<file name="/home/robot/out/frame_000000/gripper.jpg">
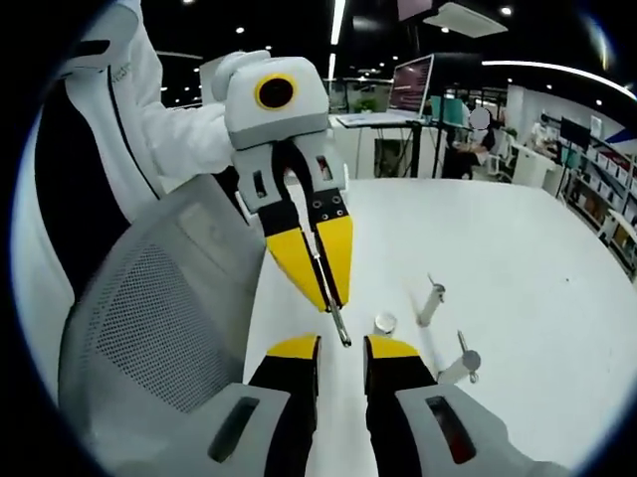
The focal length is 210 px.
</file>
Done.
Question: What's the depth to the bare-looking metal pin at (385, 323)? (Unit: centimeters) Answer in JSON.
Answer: {"answer_cm": 16.4}

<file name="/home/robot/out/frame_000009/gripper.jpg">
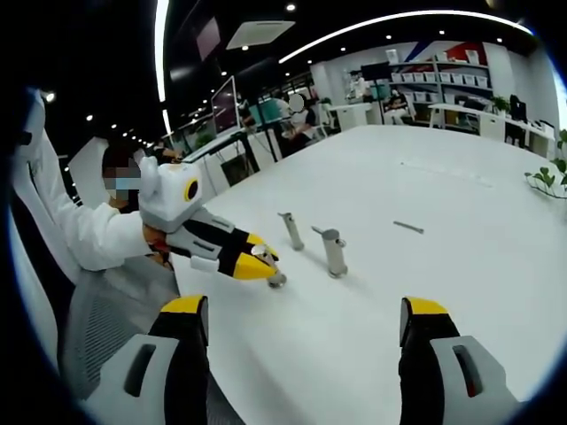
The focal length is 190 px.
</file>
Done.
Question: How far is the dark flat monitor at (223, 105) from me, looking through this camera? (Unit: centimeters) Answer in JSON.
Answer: {"answer_cm": 72.2}

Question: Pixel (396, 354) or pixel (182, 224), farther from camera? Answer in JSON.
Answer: {"answer": "pixel (182, 224)"}

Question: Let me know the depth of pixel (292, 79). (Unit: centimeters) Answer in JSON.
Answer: {"answer_cm": 443.4}

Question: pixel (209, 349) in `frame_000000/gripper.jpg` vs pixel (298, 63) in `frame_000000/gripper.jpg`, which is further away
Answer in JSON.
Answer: {"answer": "pixel (209, 349) in `frame_000000/gripper.jpg`"}

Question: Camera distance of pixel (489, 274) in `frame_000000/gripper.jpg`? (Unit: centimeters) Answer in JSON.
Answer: {"answer_cm": 27.0}

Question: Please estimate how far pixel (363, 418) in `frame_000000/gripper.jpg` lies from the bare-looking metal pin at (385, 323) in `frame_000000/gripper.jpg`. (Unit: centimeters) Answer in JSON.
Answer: {"answer_cm": 9.9}

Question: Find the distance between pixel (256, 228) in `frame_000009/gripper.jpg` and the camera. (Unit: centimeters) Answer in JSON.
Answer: {"answer_cm": 37.4}

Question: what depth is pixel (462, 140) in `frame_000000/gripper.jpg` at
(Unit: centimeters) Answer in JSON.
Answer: {"answer_cm": 183.4}

